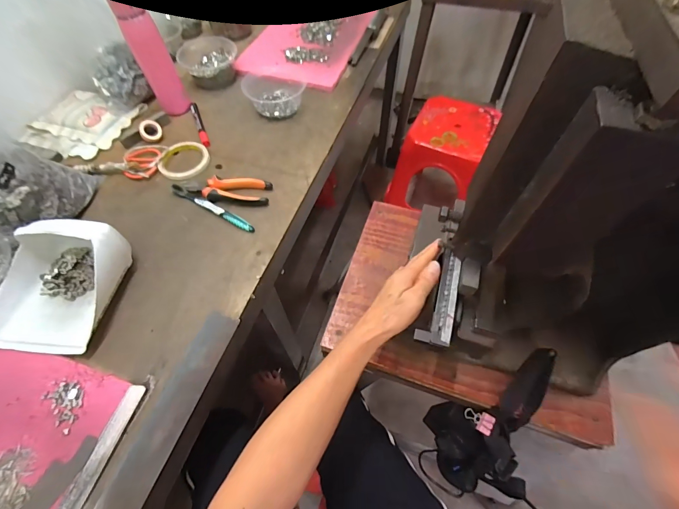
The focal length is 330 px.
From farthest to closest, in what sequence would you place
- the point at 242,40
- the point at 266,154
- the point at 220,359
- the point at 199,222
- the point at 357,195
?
the point at 357,195 > the point at 242,40 > the point at 266,154 > the point at 199,222 > the point at 220,359

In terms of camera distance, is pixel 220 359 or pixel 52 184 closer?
pixel 220 359

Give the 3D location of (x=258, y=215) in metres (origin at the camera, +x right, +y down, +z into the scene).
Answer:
(-0.142, -0.067, 0.570)

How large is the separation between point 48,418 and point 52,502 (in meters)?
0.092

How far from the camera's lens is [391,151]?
1.488 metres

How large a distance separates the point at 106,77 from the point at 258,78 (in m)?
0.304

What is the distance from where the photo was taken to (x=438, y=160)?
1.061 m

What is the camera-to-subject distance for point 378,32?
86.9 centimetres

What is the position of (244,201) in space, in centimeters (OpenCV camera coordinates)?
(-16.6, -9.3, 57.5)

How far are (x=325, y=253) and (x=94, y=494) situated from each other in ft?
2.841

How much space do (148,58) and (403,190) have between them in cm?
83.5

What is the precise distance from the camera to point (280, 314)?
0.679m

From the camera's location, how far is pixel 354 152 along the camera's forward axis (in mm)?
1514

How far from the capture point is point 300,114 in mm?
708

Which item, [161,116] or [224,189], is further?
[161,116]

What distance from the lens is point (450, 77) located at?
5.545 ft

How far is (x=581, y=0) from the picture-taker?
214mm

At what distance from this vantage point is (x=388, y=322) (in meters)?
0.370

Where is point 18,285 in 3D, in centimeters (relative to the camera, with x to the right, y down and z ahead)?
(-45.9, 4.5, 46.8)

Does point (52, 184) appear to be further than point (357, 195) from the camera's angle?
No

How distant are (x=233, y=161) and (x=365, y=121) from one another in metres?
1.335

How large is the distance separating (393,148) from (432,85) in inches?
19.27

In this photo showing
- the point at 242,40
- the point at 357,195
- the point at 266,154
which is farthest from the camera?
the point at 357,195
